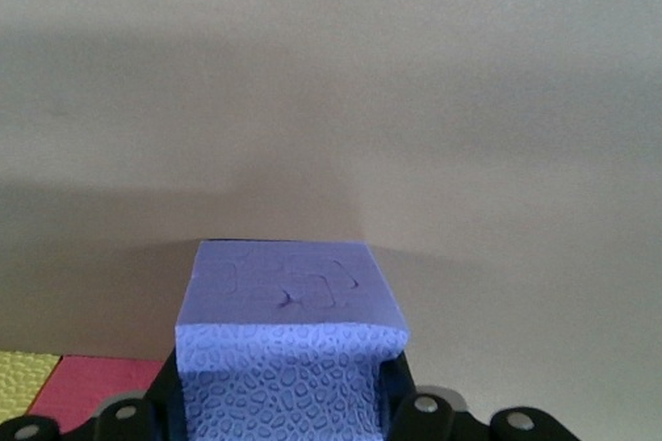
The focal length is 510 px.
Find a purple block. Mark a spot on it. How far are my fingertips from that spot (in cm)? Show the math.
Where the fingertips would meet: pixel (288, 359), depth ≈ 16.4 cm
Purple block: pixel (288, 326), depth ≈ 13.0 cm
Ahead = object depth − fingertip depth = 13.0 − 16.4 = -3.4 cm
Right of the fingertips ≈ 0.2 cm
Down from the fingertips ≈ -2.1 cm
Straight-line distance = √(ahead² + right² + down²) = √((-3.4)² + 0.2² + (-2.1)²) = 4.0 cm
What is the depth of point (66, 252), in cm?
18.3
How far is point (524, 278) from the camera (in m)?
0.195
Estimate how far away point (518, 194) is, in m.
0.183
